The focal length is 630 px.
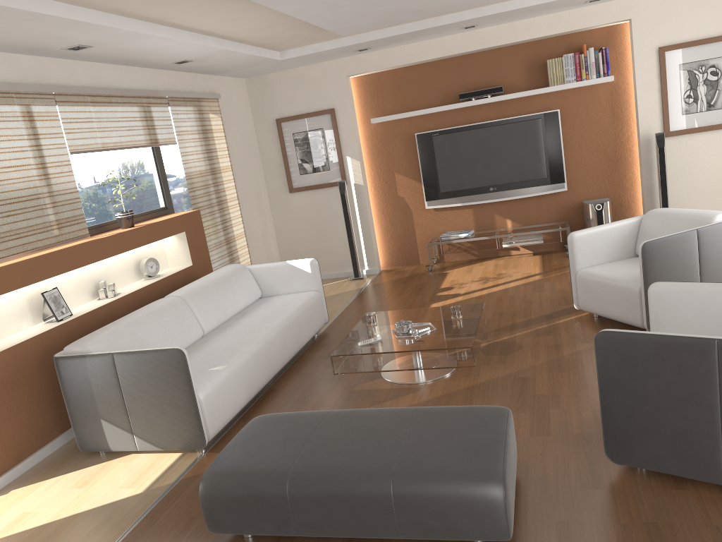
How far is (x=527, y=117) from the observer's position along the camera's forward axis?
22.4 ft

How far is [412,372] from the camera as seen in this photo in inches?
167

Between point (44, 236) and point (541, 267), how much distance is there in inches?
182

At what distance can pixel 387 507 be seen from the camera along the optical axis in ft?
7.83

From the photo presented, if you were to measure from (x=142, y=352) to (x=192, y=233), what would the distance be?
2.48 meters

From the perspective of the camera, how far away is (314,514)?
2.48 metres

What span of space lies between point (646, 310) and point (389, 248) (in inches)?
156

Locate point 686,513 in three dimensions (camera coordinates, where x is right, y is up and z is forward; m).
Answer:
(1.25, -0.93, 2.40)

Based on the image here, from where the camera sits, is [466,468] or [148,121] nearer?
[466,468]

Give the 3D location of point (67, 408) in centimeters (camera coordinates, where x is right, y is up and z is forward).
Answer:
(-174, -81, 370)

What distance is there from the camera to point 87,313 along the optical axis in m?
4.39

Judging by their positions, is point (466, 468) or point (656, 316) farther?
point (656, 316)

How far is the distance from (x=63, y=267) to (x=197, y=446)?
5.39ft

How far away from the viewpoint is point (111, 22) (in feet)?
12.7

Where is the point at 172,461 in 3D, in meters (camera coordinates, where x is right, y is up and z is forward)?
(-1.07, -1.08, 3.54)

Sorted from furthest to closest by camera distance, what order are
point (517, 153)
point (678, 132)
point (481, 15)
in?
point (517, 153) → point (678, 132) → point (481, 15)

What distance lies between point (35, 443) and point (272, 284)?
7.59 ft

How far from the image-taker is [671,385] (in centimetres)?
246

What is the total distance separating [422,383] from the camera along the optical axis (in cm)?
405

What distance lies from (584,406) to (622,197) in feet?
13.6

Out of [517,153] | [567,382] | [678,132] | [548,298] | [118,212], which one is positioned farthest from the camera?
[517,153]

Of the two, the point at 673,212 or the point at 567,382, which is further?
the point at 673,212

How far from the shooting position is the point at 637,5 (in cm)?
616
